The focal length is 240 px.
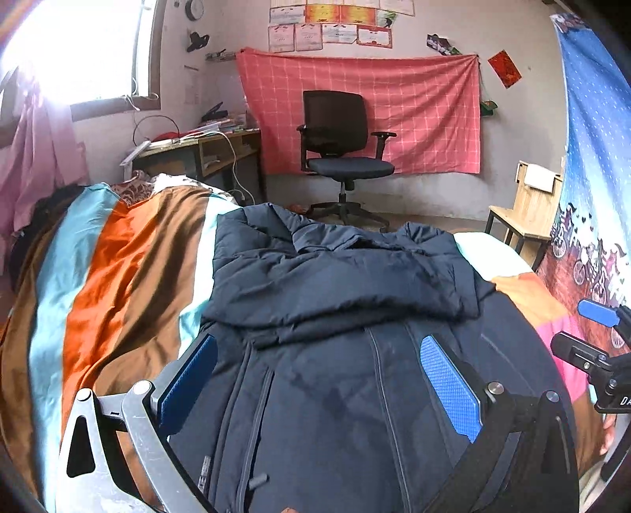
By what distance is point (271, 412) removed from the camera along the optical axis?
221 millimetres

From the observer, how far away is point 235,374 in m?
0.270

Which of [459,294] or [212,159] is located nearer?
[459,294]

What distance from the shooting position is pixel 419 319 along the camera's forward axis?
319 mm

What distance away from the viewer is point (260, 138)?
56.79 inches

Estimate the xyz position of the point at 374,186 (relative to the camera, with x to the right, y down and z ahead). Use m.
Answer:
(0.467, -0.629, 1.832)

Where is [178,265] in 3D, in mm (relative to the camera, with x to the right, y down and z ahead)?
(-265, 0, 412)

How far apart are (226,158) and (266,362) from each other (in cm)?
101.6

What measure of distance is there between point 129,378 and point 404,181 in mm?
2016

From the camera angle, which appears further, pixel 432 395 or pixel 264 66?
pixel 264 66

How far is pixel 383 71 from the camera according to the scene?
1.283 meters

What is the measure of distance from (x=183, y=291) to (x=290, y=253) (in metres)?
0.210

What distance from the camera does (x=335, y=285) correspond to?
0.319 meters

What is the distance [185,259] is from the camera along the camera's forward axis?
16.71 inches

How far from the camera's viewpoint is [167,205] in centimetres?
51.6

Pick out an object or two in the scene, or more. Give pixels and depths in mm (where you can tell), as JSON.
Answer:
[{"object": "printed blue hanging", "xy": [595, 177]}, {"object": "striped bed sheet", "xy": [118, 268], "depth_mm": 369}, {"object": "dark navy padded jacket", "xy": [355, 284], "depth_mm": 315}, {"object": "black office chair", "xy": [338, 149], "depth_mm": 1527}, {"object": "red checked cloth", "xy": [401, 105], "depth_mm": 1428}]

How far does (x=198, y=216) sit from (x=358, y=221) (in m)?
1.440

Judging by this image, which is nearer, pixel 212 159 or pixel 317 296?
pixel 317 296
